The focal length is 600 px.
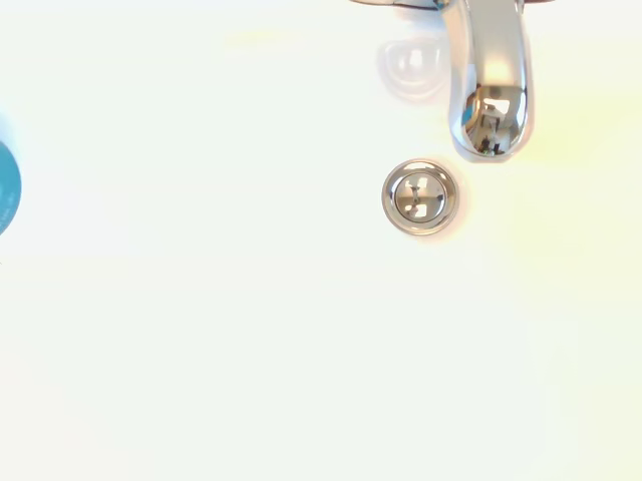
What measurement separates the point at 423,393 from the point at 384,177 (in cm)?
14.8

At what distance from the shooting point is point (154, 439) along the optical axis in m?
0.403

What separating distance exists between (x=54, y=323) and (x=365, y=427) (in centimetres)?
22.1

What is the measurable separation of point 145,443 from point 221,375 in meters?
0.066

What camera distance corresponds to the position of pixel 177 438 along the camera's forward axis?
40.2 centimetres

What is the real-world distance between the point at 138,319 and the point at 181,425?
0.251ft

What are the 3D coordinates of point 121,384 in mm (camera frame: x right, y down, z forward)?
(-139, 94, 406)

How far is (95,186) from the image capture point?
1.360 feet

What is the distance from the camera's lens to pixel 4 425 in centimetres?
40.6

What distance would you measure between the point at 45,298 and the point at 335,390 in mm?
206

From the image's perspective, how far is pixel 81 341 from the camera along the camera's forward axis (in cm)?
40.9

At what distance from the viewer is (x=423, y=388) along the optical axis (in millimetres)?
403

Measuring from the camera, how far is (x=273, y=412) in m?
0.403

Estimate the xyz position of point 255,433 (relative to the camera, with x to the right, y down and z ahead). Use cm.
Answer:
(-4.9, 12.6, 40.2)

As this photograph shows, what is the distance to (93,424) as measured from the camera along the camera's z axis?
1.327ft

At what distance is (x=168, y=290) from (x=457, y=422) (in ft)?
0.701

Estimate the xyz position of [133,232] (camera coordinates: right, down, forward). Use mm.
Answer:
(-134, -8, 412)

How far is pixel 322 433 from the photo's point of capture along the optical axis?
401mm
